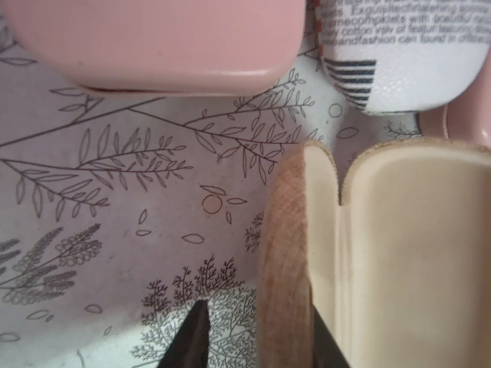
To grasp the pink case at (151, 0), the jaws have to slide left.
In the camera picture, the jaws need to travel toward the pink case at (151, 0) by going up.
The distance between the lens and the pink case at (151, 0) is 5.9 centimetres.
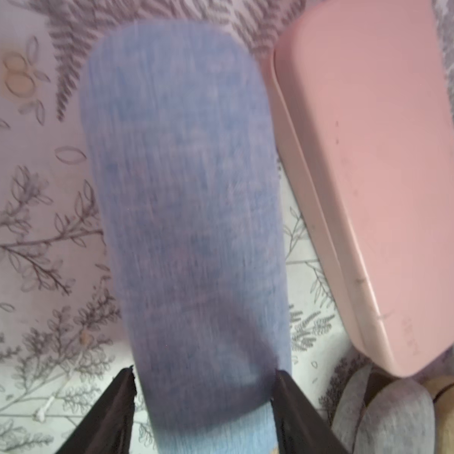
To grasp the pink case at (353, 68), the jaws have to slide right.
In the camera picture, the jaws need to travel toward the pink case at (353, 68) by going up.
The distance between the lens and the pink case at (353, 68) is 9.5 centimetres.
